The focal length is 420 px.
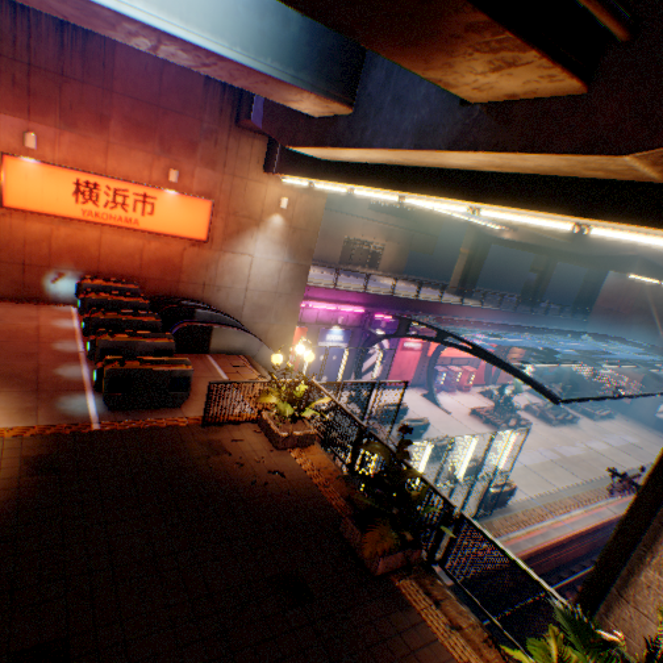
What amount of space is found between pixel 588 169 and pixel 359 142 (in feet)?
16.2

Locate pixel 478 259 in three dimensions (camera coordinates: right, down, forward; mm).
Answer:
(15656, -7633, 47081)

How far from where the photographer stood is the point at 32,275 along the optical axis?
14.0 meters

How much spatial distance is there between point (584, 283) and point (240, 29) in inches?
2645

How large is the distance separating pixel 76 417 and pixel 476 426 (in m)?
27.0

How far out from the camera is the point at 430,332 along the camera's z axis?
33125 millimetres

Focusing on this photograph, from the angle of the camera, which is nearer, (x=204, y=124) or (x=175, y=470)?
(x=175, y=470)

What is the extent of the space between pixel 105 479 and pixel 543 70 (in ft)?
30.1

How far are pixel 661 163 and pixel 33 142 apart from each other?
1542 centimetres

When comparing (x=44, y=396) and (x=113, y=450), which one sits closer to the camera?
(x=113, y=450)

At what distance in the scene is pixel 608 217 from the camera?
7.04 metres

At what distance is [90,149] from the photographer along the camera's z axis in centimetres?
1379

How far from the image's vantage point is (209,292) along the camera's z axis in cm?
1779

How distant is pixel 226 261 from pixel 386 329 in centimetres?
1540

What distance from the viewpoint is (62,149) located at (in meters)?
13.4

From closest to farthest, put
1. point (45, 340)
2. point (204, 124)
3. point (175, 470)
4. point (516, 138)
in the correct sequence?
point (516, 138) → point (175, 470) → point (45, 340) → point (204, 124)

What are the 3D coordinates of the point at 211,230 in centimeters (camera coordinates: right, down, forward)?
(-492, -404, 1692)

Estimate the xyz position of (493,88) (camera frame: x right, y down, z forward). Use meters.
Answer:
(2.45, -3.69, 6.78)

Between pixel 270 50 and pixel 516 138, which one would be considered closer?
pixel 516 138

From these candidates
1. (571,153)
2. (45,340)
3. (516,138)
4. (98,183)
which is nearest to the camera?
(571,153)

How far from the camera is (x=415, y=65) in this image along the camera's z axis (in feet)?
21.5

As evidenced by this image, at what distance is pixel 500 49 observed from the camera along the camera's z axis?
5455 millimetres

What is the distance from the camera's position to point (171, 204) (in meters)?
15.6
